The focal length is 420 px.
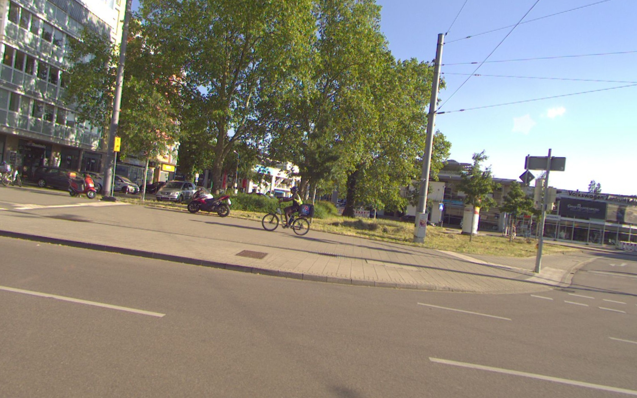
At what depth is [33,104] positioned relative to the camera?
28.9 m

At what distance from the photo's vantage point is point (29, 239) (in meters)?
8.36

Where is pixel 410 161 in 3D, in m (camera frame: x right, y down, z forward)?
(7.86, -3.14, 36.20)

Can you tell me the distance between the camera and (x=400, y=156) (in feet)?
146

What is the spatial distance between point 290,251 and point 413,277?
11.9 ft

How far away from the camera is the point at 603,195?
61.5 metres

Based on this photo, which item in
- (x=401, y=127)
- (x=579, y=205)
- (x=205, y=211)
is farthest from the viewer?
(x=579, y=205)

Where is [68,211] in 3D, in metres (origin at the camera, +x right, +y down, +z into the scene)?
(-8.85, 0.41, 14.49)

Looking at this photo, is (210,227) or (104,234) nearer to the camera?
(104,234)

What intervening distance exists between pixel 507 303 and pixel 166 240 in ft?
26.9

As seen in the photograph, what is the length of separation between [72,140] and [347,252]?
96.5ft

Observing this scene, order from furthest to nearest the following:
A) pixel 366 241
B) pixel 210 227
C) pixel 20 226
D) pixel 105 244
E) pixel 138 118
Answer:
pixel 138 118 → pixel 366 241 → pixel 210 227 → pixel 20 226 → pixel 105 244

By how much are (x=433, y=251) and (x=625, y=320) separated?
9.05 metres

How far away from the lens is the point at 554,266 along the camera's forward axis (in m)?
19.7

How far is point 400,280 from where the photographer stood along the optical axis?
30.8 feet

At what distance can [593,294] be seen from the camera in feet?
40.6

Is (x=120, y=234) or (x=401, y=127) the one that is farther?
(x=401, y=127)

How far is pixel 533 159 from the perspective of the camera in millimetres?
16425

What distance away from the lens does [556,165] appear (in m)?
16.0

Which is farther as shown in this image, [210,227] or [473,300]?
[210,227]

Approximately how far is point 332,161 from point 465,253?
760 centimetres

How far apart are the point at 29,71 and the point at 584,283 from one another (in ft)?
116

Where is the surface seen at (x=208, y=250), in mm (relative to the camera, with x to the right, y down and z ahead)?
(-2583, 1169, 9715)
